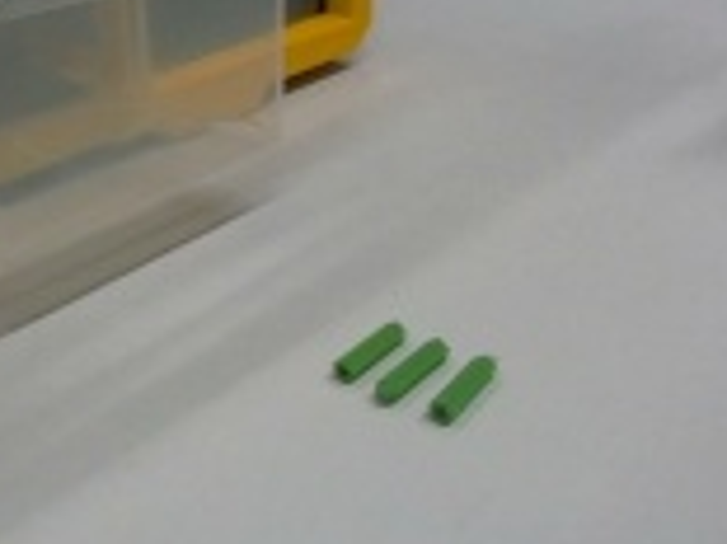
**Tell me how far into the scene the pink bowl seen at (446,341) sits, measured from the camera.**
This image doesn't seem to have a pink bowl in it.

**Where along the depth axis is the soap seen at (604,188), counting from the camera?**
I don't see the soap anywhere in the frame.

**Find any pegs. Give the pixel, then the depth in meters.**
(415,368), 0.260 metres

